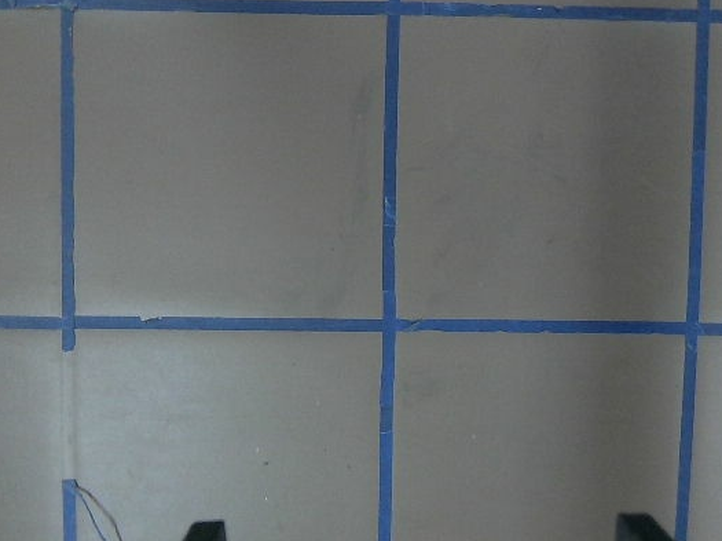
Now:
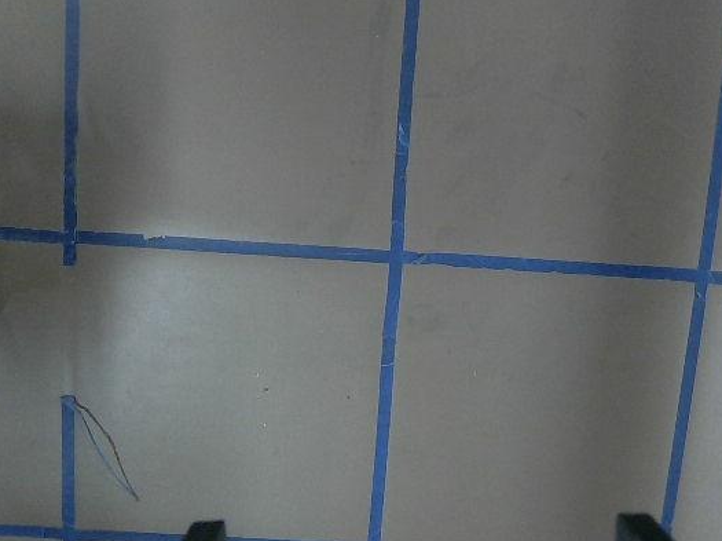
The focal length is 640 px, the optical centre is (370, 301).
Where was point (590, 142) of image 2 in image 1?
[571, 205]
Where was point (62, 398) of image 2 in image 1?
[63, 482]
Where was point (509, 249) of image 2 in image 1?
[499, 312]
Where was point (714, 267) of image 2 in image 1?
[702, 319]
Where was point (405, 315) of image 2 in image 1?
[401, 382]
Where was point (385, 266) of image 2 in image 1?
[379, 334]
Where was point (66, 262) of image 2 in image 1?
[65, 347]
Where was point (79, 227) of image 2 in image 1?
[77, 313]
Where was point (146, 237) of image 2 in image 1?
[143, 319]
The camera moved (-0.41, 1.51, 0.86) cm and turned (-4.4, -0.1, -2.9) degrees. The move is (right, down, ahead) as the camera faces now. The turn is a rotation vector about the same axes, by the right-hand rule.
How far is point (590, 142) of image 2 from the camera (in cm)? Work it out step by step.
Same point in image 1: (571, 205)
Lens distortion: small
Without the rotation = (571, 205) rotated by (4.4, 0.1, 2.9) degrees = (581, 165)
Shift in y = 165 − 142 = 23 px
Pixels from centre = 165 − 301 = -136 px
Depth = (focal length × move down − pixels from centre × move ahead) / shift = (640 × 1.51 − (-136) × 0.86) / 23 = (966.4 − (-116.96)) / 23 = 1083.36 / 23 = 47.1 cm
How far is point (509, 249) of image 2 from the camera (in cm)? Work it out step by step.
Same point in image 1: (499, 312)
Lens distortion: small
Without the rotation = (499, 312) rotated by (4.4, 0.1, 2.9) degrees = (501, 269)
Shift in y = 269 − 249 = 20 px
Pixels from centre = 269 − 301 = -32 px
Depth = (focal length × move down − pixels from centre × move ahead) / shift = (640 × 1.51 − (-32) × 0.86) / 20 = (966.4 − (-27.52)) / 20 = 993.92 / 20 = 49.7 cm
